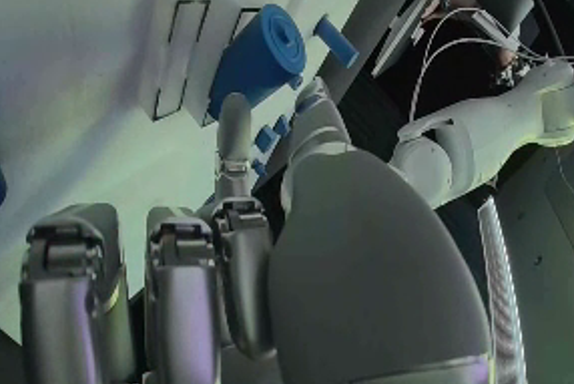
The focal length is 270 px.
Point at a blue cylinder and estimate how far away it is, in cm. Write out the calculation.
Location: (267, 51)
Endpoints: (230, 47), (276, 88)
Apparent size = √((276 − 230)² + (88 − 47)²) = 62 px
True size ≈ 2.8 cm
Distance = focal length × true size / apparent size = 270 × 2.8 / 62 = 12.2 cm
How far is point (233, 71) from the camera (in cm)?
12.5
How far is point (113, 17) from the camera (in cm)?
8.3
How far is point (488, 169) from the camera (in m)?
0.328
